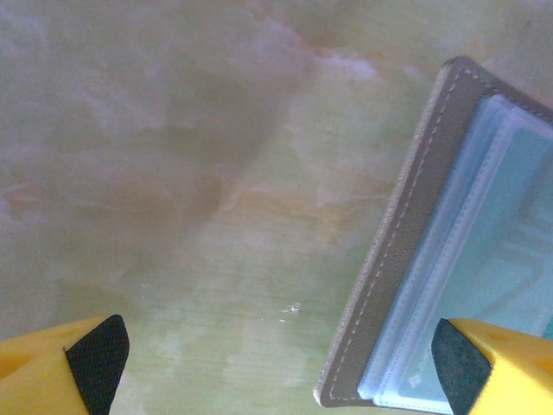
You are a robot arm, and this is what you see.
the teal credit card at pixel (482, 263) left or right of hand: right
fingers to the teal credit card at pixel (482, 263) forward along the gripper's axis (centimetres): 1.4
